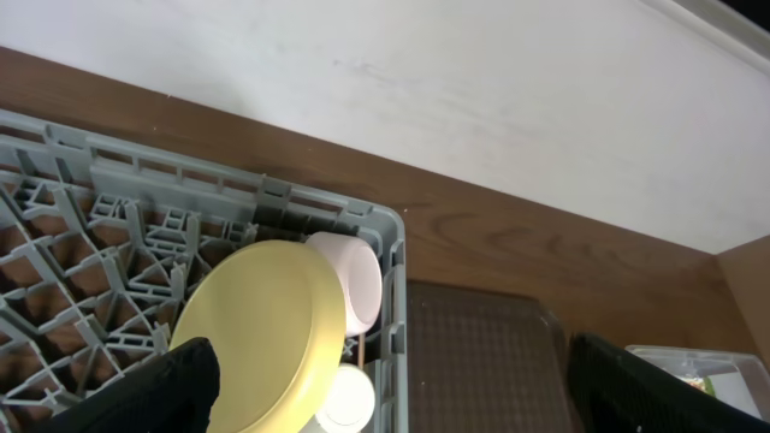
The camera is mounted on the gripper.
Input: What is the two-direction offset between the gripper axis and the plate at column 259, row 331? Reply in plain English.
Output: You'd move 10.2 cm left and 14.6 cm down.
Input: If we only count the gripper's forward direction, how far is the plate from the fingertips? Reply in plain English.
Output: Close to 16.7 cm.
